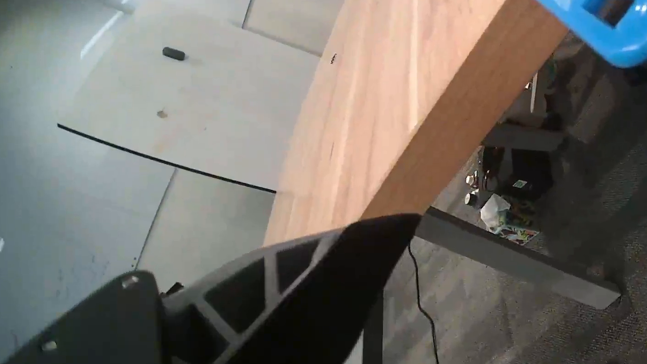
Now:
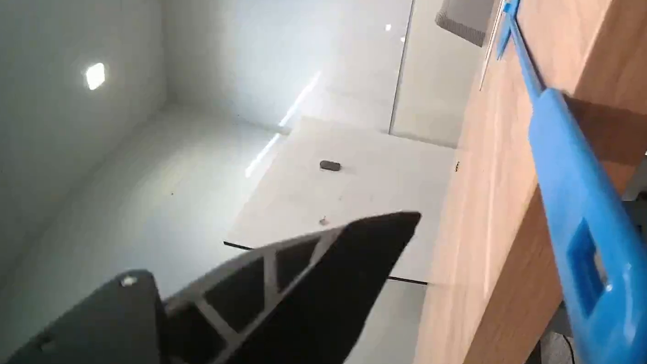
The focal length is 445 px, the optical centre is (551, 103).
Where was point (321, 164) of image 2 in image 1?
[165, 51]
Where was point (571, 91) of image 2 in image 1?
out of view
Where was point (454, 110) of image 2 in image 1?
[318, 14]
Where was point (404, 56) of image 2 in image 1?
out of view
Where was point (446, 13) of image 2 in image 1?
out of view
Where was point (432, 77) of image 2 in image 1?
out of view
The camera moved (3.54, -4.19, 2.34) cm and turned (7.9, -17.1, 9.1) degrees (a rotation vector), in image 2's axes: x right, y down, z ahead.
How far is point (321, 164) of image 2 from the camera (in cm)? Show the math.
Match in image 1: (165, 51)
Lens distortion: too large to triangulate
Estimated depth ~ 277.5 cm
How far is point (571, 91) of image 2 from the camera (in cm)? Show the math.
Match in image 1: out of view, so can't triangulate
Estimated depth ~ 14.7 cm
